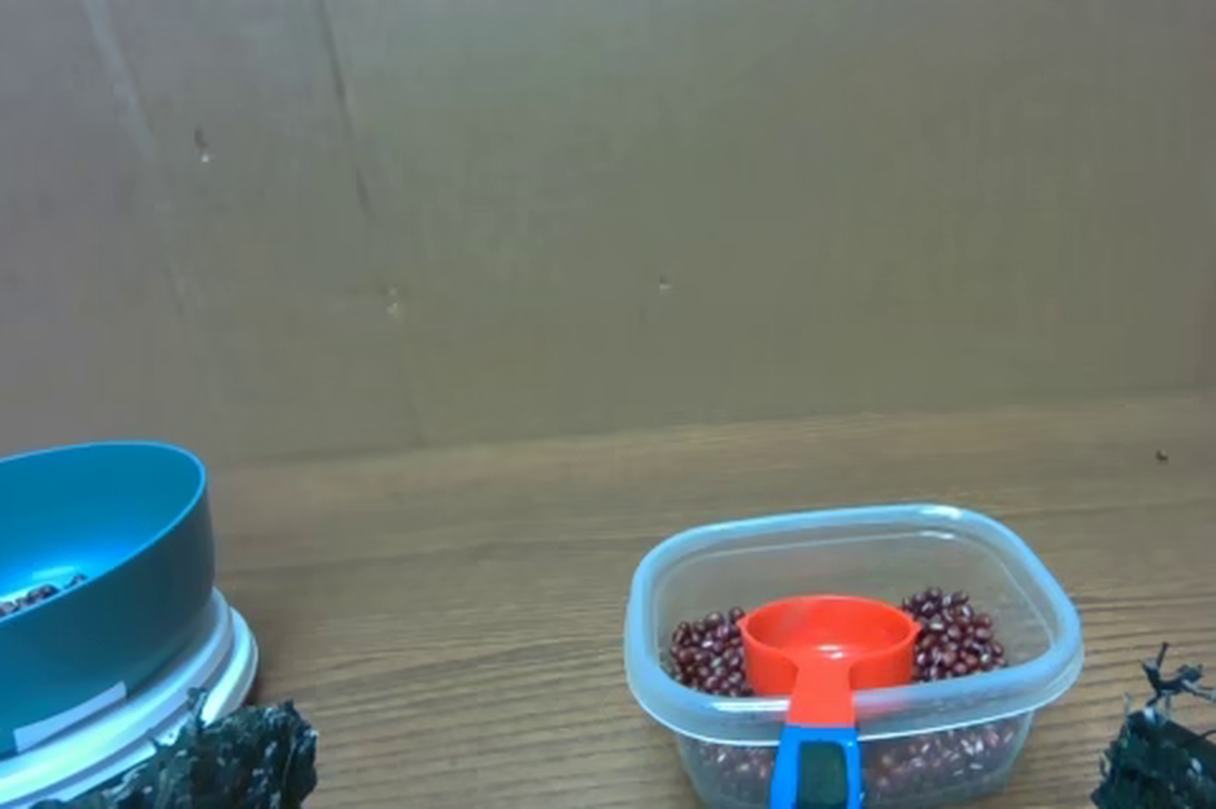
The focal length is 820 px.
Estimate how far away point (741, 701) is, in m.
0.258
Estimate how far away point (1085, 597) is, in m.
0.410
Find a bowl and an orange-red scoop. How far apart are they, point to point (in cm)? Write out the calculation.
Bowl: pixel (49, 517), depth ≈ 39.5 cm
Orange-red scoop: pixel (848, 633), depth ≈ 33.1 cm
Difference across the image ≈ 37.9 cm
Depth difference = 39.5 - 33.1 = 6.4 cm
Total distance = sqrt(difference across the image^2 + depth difference^2) = sqrt(37.9^2 + 6.4^2) = 38.4 cm
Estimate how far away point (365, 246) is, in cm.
56.2
